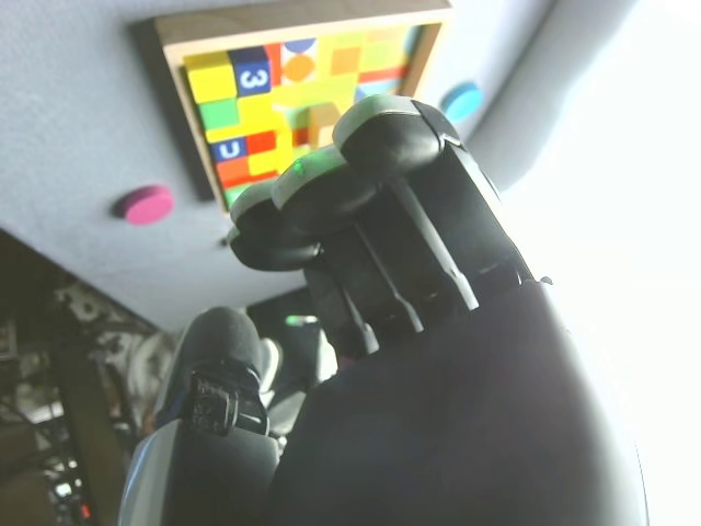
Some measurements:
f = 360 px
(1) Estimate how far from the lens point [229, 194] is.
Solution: Roughly 36.5 centimetres
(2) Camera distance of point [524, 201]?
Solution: Roughly 62.6 centimetres
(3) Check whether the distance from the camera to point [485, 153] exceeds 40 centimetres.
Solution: Yep
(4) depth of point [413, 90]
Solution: Roughly 35.0 centimetres
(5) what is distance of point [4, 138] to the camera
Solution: Roughly 23.9 centimetres
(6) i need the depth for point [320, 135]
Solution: Roughly 34.1 centimetres
